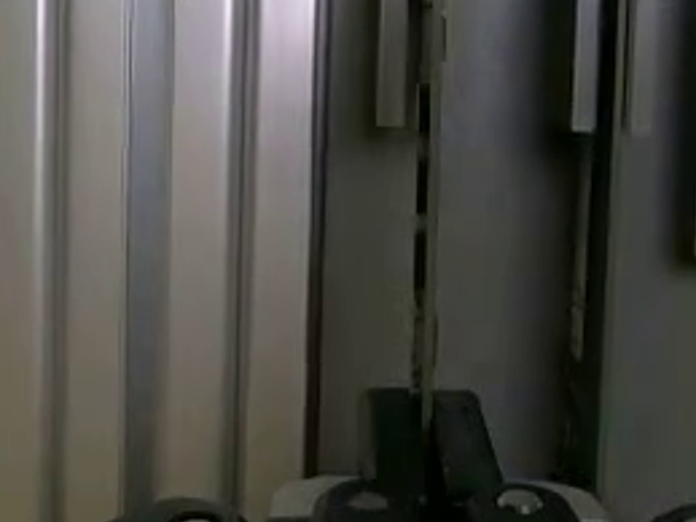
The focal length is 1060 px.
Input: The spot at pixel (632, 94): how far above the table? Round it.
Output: 3 centimetres
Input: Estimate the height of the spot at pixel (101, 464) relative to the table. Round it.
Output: 0 centimetres
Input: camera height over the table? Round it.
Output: 23 centimetres
